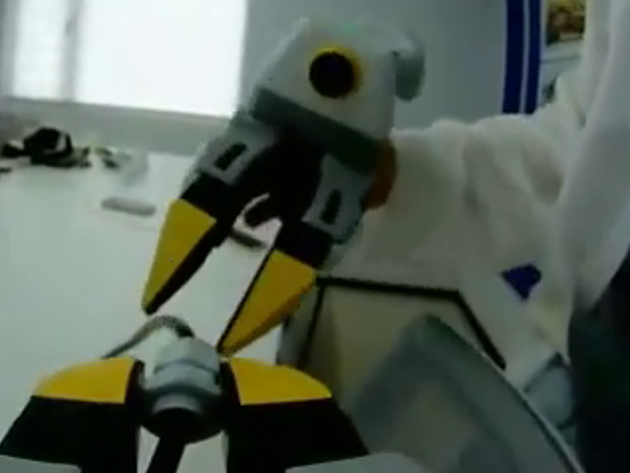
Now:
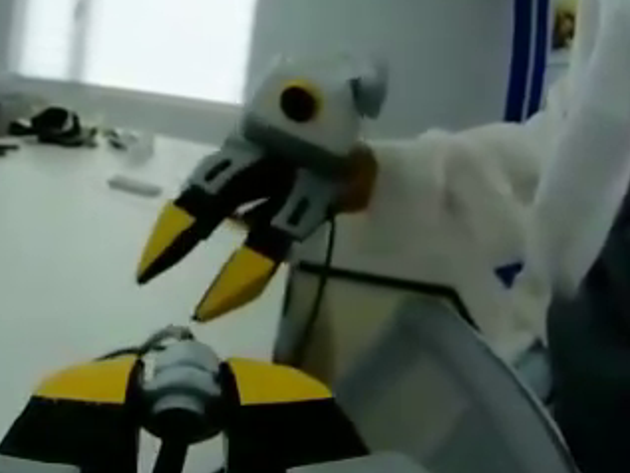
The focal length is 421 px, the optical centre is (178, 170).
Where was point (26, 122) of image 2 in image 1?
[19, 143]
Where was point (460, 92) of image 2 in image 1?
[455, 93]
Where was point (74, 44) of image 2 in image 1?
[65, 63]
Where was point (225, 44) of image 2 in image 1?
[217, 57]
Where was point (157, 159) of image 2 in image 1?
[152, 177]
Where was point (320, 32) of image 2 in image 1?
hidden
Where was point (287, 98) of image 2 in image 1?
moved
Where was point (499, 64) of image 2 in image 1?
[494, 63]
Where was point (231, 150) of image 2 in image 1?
moved
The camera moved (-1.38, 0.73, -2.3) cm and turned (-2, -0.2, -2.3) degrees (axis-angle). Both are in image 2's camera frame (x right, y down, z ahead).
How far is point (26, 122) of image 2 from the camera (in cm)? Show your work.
Match in image 1: (19, 143)
Lens distortion: too large to triangulate
Estimated depth ≈ 170.1 cm
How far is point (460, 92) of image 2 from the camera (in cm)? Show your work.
Match in image 1: (455, 93)
Lens distortion: too large to triangulate
Estimated depth ≈ 205.7 cm
